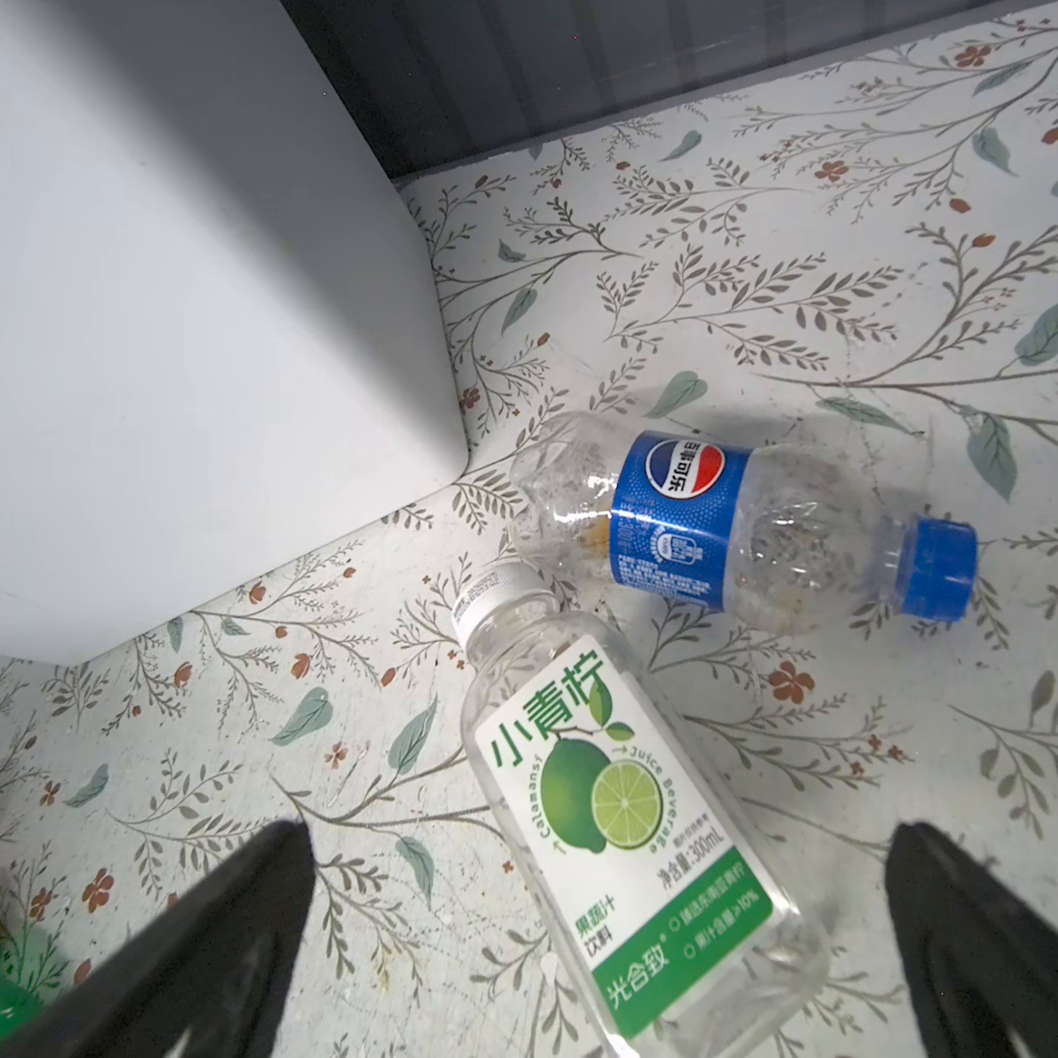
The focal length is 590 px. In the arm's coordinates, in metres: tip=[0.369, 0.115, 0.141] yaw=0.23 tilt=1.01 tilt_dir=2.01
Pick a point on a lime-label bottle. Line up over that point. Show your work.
Lime-label bottle: pixel (628, 807)
Going straight down, the gripper lands at: (690, 859)
Offset right in the picture ≈ -0.018 m
Offset up in the picture ≈ 0.012 m
Picture right, in the arm's axes = (cos(yaw), sin(yaw)) = (cos(0.23), sin(0.23)) = (0.974, 0.228)
Picture up, in the arm's axes = (-sin(yaw), cos(yaw)) = (-0.228, 0.974)
Move = offset right × picture right + offset up × picture up = -0.018 × (0.974, 0.228) + 0.012 × (-0.228, 0.974) = (-0.020, 0.008) m
New position = tip + move = (0.369, 0.115) + (-0.020, 0.008) = (0.349, 0.123) m
Distance to move = √((-0.020)² + 0.008²) = 0.022 m
Already lined up (within 0.02 m)? 0.022 ≥ 0.02, so no
